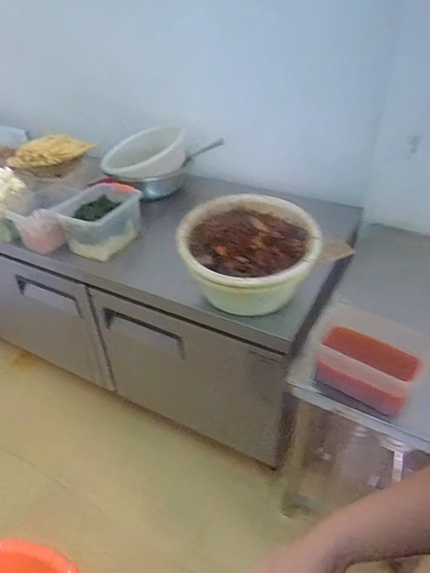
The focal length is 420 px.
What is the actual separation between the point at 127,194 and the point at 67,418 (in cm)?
92.9

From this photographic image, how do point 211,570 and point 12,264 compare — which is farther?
point 12,264

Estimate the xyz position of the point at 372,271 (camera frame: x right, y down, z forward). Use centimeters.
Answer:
(40.9, -3.9, 108.5)

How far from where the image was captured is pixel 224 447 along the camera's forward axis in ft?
4.644

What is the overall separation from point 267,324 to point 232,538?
75.8 centimetres

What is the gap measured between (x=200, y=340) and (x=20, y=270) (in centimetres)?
70.3

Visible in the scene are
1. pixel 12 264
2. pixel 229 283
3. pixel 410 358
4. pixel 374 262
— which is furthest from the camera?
pixel 12 264

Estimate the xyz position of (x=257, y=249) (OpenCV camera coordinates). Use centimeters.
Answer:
(9.6, -8.3, 94.2)

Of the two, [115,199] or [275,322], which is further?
[115,199]

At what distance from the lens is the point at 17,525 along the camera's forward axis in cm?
132.1

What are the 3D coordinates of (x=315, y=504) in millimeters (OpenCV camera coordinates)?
(300, 650, 1244)

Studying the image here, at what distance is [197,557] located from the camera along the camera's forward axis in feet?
4.181

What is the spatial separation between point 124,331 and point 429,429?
862mm

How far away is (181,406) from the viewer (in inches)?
54.55

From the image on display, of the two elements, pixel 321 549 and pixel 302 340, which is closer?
pixel 321 549

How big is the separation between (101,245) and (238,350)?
51.4 centimetres

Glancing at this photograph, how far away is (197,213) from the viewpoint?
1.042 meters

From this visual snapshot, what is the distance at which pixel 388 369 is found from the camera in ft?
2.504

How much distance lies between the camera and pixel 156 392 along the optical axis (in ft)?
4.623

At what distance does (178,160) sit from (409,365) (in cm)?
96.8

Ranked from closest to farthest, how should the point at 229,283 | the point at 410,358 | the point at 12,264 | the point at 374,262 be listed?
the point at 410,358
the point at 229,283
the point at 374,262
the point at 12,264

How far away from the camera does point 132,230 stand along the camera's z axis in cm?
125.7

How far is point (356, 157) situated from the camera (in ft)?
3.532
